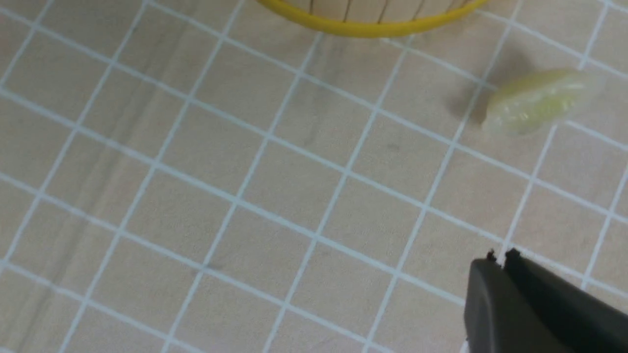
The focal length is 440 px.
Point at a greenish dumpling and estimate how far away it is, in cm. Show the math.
Pixel: (535, 103)
Edge pixels: (531, 74), (551, 123)
Size in the image = √((551 - 531)² + (123 - 74)²) = 53 px
Real size ≈ 3.1 cm
Depth = focal length × real size / size in the image = 440 × 3.1 / 53 = 25.7 cm
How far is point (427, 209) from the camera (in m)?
0.25
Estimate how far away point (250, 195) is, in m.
0.25
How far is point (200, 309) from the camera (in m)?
0.24
